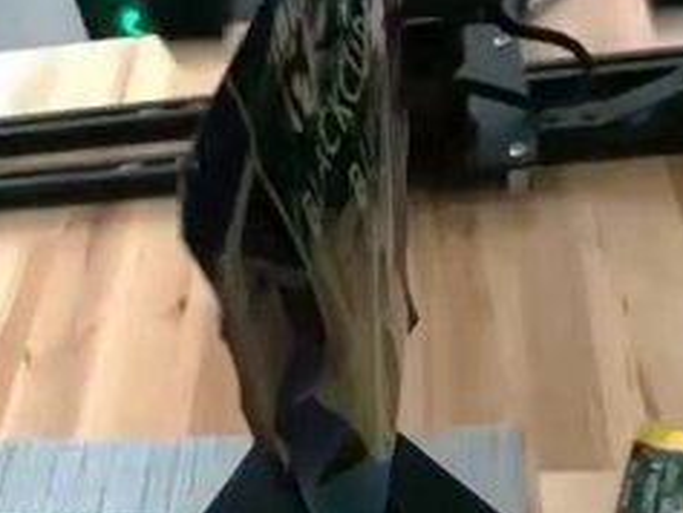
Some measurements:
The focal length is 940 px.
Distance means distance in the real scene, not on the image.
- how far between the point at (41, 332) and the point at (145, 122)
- 17 cm
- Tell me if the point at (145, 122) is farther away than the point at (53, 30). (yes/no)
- no
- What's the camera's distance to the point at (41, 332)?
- 52 cm
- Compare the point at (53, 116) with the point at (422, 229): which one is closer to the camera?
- the point at (422, 229)
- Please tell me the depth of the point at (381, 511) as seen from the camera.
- 8 cm
